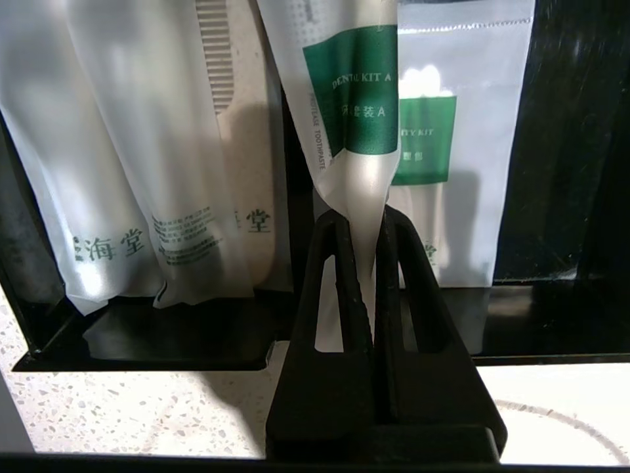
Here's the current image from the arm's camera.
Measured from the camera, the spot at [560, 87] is 13.6 centimetres away.
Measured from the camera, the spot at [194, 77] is 13.4 centimetres away.
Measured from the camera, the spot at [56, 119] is 13.8 centimetres away.
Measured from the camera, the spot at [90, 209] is 14.8 centimetres away.
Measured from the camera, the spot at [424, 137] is 14.2 centimetres away.
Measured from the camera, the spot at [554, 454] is 21.8 centimetres away.
